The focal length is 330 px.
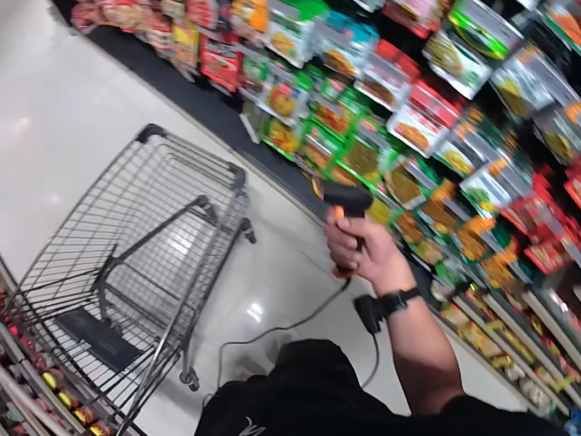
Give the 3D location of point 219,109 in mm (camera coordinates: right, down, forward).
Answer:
(-368, -576, 1657)

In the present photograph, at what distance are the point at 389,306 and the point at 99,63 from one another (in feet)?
7.08

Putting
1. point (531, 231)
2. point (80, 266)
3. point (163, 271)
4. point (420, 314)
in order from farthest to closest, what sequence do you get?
point (163, 271), point (80, 266), point (531, 231), point (420, 314)

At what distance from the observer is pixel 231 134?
1656 millimetres

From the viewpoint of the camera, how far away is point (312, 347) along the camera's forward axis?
0.87 meters

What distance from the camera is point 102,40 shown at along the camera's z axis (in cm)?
171.1

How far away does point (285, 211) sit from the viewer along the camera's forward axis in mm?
1699

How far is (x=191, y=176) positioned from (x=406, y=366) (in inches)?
39.68

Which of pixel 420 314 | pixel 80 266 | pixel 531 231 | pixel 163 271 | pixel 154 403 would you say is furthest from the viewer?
pixel 154 403

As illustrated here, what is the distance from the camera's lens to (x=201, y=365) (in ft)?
4.80

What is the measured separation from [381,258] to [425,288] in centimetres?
113.0

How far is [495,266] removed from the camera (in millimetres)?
928

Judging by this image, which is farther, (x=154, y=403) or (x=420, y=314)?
(x=154, y=403)

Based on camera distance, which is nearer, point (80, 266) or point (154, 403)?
point (80, 266)

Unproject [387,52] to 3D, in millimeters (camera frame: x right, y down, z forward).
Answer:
(222, -370, 653)

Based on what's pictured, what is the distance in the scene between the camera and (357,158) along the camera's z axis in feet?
3.40

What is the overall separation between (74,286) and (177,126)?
3.372ft

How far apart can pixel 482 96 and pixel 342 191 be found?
1.788 ft

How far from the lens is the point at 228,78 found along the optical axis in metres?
1.15

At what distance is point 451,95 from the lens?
0.65 m

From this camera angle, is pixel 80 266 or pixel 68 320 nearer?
pixel 68 320

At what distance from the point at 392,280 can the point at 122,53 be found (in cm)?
199.6

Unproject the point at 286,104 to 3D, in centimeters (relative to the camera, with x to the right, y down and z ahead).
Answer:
(-0.9, -37.0, 104.0)
